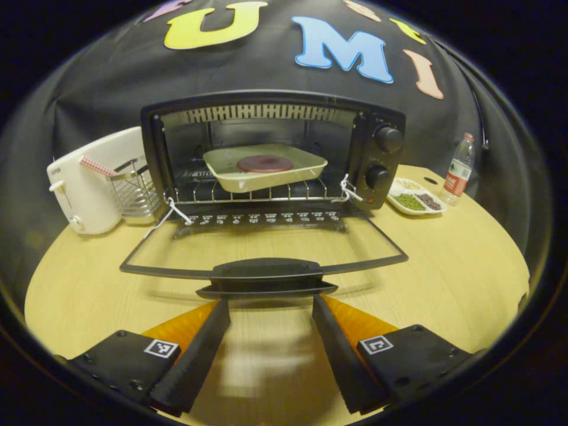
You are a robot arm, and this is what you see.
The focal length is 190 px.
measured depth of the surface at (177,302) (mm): 157
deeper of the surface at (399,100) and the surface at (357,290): surface at (399,100)
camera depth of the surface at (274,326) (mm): 147
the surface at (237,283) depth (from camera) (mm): 131
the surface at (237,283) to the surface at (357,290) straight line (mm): 135
